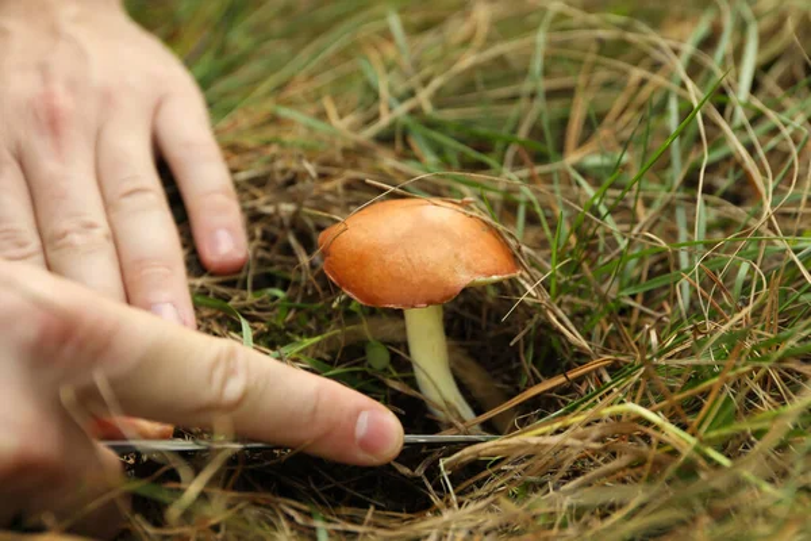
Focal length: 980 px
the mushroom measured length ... 6.5 centimetres
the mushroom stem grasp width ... 1.0 centimetres
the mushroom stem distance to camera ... 30.9 centimetres
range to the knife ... 26.5 centimetres
